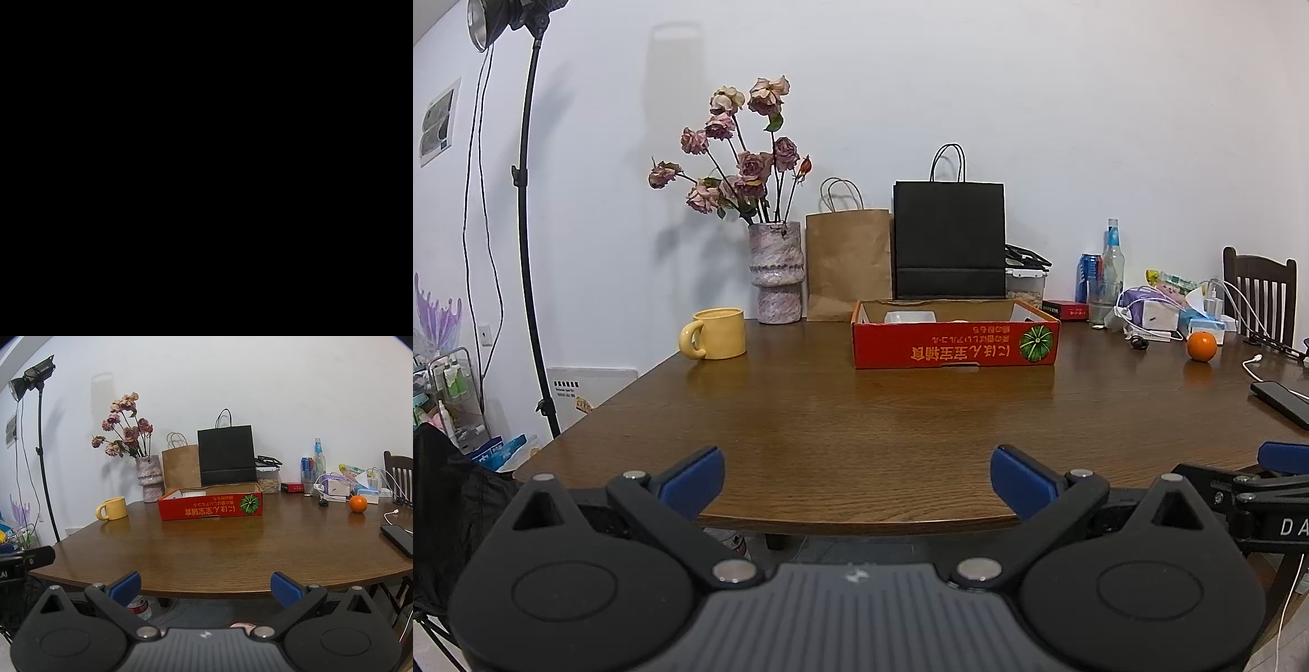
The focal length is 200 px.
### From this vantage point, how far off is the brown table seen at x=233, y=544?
415 mm

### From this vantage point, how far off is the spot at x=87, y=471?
1177 mm

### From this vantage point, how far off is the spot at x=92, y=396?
1048 mm

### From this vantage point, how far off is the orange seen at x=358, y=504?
500 mm

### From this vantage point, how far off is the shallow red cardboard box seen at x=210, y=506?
605 mm

